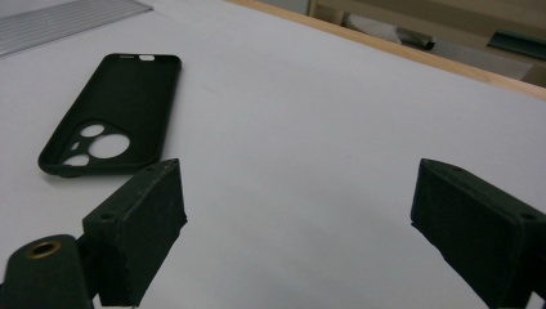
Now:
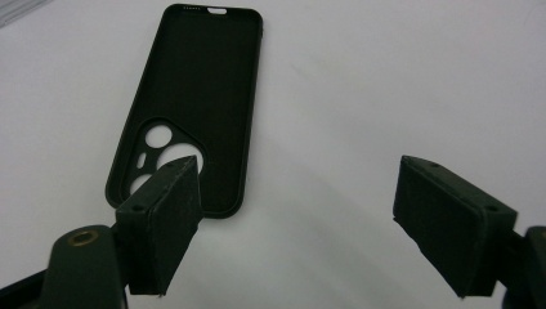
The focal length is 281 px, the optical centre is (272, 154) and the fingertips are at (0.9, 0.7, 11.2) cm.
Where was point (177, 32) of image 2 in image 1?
[113, 69]
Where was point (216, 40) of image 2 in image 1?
[145, 74]
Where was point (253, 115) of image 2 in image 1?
[172, 114]
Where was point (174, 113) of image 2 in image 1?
[107, 115]
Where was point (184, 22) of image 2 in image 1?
[120, 64]
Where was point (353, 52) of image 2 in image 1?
[251, 78]
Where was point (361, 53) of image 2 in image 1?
[257, 78]
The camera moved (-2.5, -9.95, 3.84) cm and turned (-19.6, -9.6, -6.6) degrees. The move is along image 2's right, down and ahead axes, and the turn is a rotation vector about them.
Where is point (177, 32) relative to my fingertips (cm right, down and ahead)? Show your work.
Same point in image 1: (113, 69)
Lens distortion: small
Corrected for the turn = (113, 69) rotated by (19.6, 9.6, 6.6) degrees = (165, -59)
Parallax in y = -59 − 32 = -91 px
Pixels from centre = -59 − 154 = -213 px
Depth = (focal length × move down − pixels from centre × move ahead) / parallax = (281 × (-9.95) − (-213) × 3.84) / (-91) = (-2795.95 − (-817.92)) / (-91) = -1978.03 / (-91) = 21.7 cm
Right of the camera = (x − centre x) × depth / focal length = (177 − 272) × 21.7 / 281 = -7.3 cm
Down from the camera = (y − centre y) × depth / focal length = (32 − 154) × 21.7 / 281 = -9.4 cm
Offset = (right, down, depth) − fingertips = (-7.3, -9.4, 21.7) − (0.9, 0.7, 11.2) = (-8.2, -10.1, 10.5) cm
If I closed now, would that point be between the fingertips? no
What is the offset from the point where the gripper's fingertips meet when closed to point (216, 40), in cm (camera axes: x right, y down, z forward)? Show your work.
Same point in image 1: (145, 74)
Lens distortion: small
Corrected for the turn = (145, 74) rotated by (19.6, 9.6, 6.6) degrees = (198, -51)
Parallax in y = -51 − 40 = -91 px
Pixels from centre = -51 − 154 = -205 px
Depth = (focal length × move down − pixels from centre × move ahead) / parallax = (281 × (-9.95) − (-205) × 3.84) / (-91) = (-2795.95 − (-787.2)) / (-91) = -2008.75 / (-91) = 22.1 cm
Right of the camera = (x − centre x) × depth / focal length = (216 − 272) × 22.1 / 281 = -4.4 cm
Down from the camera = (y − centre y) × depth / focal length = (40 − 154) × 22.1 / 281 = -9.0 cm
Offset = (right, down, depth) − fingertips = (-4.4, -9.0, 22.1) − (0.9, 0.7, 11.2) = (-5.3, -9.7, 10.9) cm
If I closed now, would that point be between the fingertips? no
